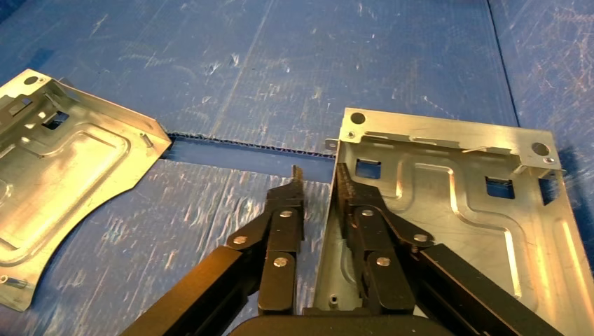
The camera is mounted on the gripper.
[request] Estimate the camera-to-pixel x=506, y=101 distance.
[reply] Maybe 24.1 centimetres.
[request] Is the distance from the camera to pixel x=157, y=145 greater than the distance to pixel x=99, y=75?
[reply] Nope.
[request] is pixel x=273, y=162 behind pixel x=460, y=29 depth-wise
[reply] Nope.
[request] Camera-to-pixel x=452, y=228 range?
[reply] I'd say 15.9 centimetres.
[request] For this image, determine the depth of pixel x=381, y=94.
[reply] Estimated at 24.5 centimetres.
